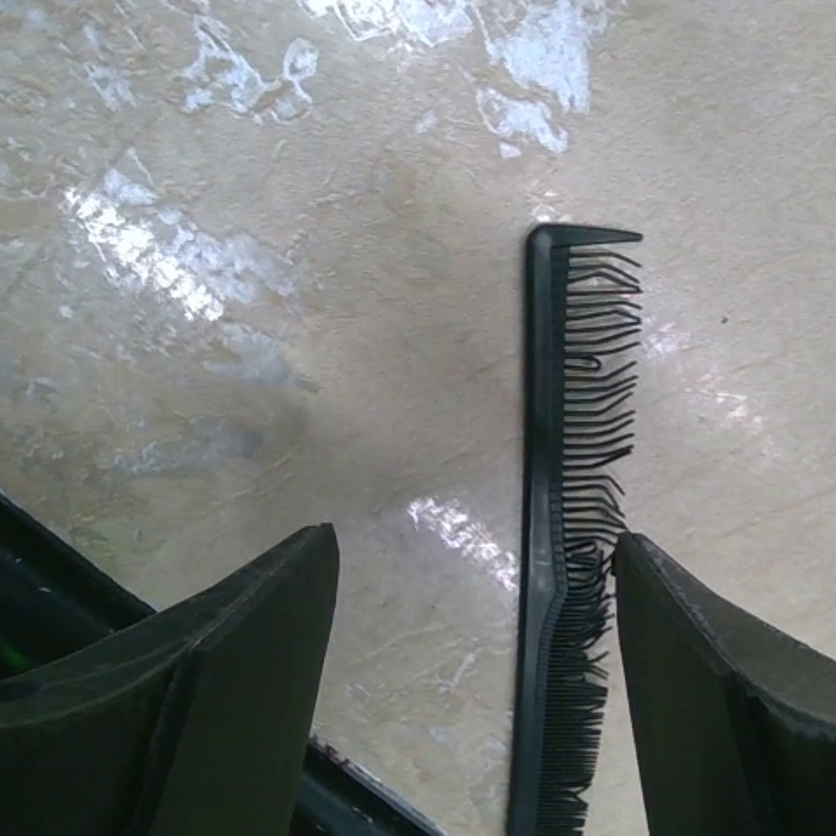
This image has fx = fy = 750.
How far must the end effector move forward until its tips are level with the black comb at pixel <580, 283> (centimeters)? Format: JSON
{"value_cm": 5.0}

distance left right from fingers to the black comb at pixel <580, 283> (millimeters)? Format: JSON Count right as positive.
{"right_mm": 23}

